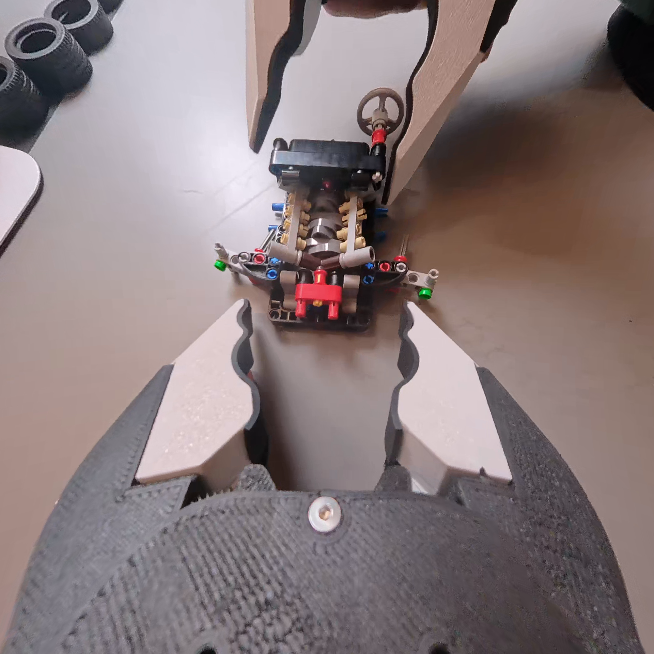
Please tell me the depth of the point at [459, 271] as seen from the camera. I need it in millimeters.
About 164 mm from the camera.
In this picture, how far from the camera is the point at [68, 21]? I need it in millimeters.
Maybe 219 mm.
Measure how far the point at [307, 425] and the point at [338, 287] are from each other. I need it in millimeters.
About 74 mm.
Compared with the point at [307, 425], is the point at [434, 377] closer to the camera?
Yes.
closer to camera: the point at [442, 297] or the point at [529, 439]?
I'd say the point at [529, 439].
